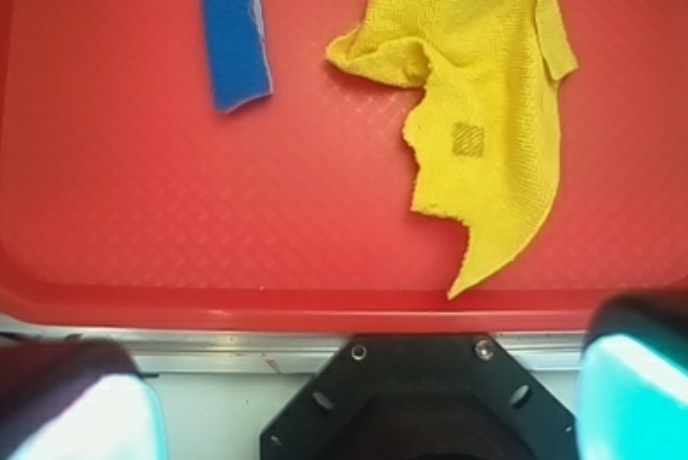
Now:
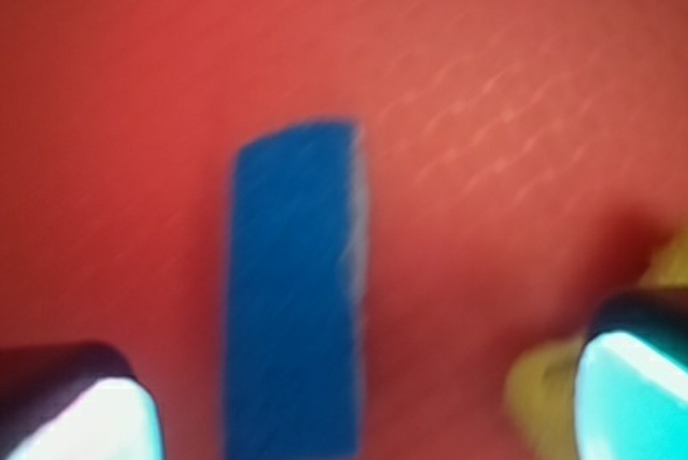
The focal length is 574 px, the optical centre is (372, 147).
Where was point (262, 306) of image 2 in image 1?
[219, 40]
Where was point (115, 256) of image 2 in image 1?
[151, 53]
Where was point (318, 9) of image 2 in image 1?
out of view
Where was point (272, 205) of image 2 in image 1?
[217, 1]
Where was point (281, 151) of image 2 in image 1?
out of view
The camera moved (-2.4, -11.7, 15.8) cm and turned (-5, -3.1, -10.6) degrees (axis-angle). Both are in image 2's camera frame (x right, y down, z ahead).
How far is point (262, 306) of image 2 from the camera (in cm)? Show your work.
Same point in image 1: (219, 40)
Lens distortion: small
Corrected for the turn = (219, 40) rotated by (5, 3.1, 10.6) degrees = (276, -35)
Shift in y = -35 - 306 = -341 px
Pixels from centre = -35 - 147 = -182 px
Depth = (focal length * move down - pixels from centre * move ahead) / shift = (574 * (-11.7) - (-182) * 15.8) / (-341) = (-6715.8 - (-2875.6)) / (-341) = -3840.2 / (-341) = 11.3 cm
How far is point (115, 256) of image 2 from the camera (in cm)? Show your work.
Same point in image 1: (151, 53)
Lens distortion: small
Corrected for the turn = (151, 53) rotated by (5, 3.1, 10.6) degrees = (207, -33)
Shift in y = -33 - 256 = -289 px
Pixels from centre = -33 - 147 = -180 px
Depth = (focal length * move down - pixels from centre * move ahead) / shift = (574 * (-11.7) - (-180) * 15.8) / (-289) = (-6715.8 - (-2844)) / (-289) = -3871.8 / (-289) = 13.4 cm
